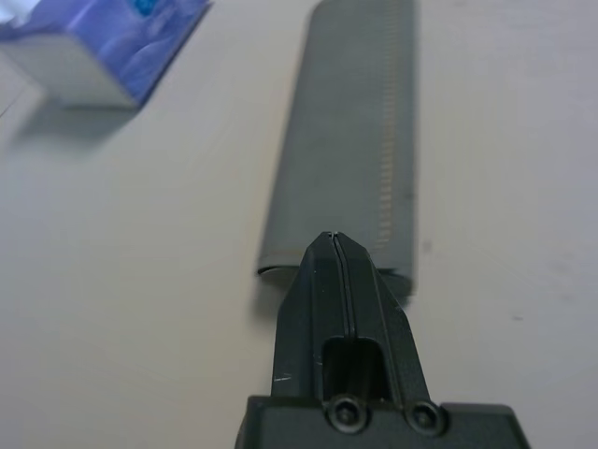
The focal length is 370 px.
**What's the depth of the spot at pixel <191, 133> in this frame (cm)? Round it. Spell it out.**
twenty-four centimetres

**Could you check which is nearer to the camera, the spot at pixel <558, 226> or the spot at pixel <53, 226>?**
the spot at pixel <558, 226>

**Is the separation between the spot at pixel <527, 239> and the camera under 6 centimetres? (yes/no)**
no

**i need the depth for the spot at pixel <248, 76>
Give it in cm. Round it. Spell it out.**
twenty-four centimetres

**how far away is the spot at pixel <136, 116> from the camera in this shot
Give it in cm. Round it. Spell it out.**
twenty-six centimetres

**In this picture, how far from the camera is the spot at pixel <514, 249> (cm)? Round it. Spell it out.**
fourteen centimetres

